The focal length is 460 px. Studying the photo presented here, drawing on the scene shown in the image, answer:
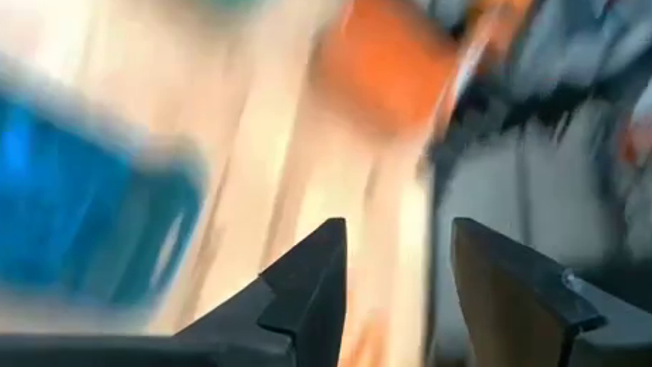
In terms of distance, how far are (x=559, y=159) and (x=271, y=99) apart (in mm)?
2942

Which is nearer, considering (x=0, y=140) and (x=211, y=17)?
(x=0, y=140)

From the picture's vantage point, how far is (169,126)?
1.103ft

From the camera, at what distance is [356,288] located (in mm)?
399

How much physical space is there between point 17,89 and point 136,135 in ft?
0.233

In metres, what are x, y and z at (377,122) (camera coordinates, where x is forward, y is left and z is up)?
(0.488, -0.056, 0.066)

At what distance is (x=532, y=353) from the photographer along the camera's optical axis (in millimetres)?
67

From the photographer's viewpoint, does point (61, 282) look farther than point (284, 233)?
No

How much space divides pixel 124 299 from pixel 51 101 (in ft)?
0.433

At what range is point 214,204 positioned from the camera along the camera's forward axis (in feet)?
1.115

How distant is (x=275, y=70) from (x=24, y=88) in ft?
0.646

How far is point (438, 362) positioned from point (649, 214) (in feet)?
10.603

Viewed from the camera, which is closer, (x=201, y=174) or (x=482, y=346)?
(x=482, y=346)

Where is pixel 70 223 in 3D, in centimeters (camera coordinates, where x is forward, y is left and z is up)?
(25.1, 13.4, -2.1)

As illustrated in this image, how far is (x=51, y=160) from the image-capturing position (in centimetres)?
24.8

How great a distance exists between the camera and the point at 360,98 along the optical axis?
18.24 inches

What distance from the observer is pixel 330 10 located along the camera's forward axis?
0.500 meters

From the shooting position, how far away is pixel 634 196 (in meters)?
3.000

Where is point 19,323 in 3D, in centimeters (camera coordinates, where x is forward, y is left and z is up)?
(24.9, 15.7, -7.2)

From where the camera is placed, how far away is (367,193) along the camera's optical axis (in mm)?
447

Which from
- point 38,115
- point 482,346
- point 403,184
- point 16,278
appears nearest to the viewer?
point 482,346

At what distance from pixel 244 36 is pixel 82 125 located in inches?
7.23

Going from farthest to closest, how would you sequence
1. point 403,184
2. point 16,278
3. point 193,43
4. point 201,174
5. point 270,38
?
point 403,184 → point 270,38 → point 193,43 → point 201,174 → point 16,278
